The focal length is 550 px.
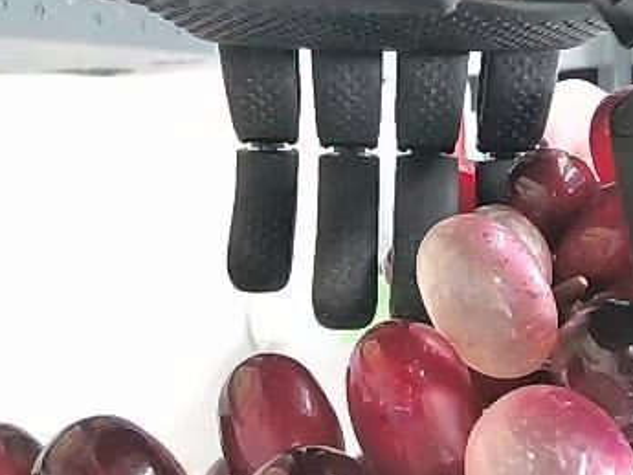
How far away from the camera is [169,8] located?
0.07 metres

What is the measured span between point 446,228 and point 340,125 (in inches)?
2.13

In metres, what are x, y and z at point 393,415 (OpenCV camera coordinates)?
(0.012, 0.026, 0.082)

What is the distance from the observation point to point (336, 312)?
0.468 feet

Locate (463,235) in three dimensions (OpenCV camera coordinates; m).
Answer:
(0.025, 0.000, 0.091)

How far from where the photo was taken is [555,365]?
8.1 centimetres

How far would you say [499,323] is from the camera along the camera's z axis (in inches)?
3.27

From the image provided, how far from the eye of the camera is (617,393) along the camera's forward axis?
0.243 ft

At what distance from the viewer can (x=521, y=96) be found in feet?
0.39

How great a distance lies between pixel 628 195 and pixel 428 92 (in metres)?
0.06

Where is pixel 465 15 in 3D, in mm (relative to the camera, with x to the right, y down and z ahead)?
(21, -32, 76)

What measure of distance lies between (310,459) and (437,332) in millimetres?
27

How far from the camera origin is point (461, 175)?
13.4 centimetres

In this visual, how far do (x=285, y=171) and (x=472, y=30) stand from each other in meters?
0.07

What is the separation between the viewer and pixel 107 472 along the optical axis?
8.8 centimetres

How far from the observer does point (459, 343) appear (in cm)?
8.7
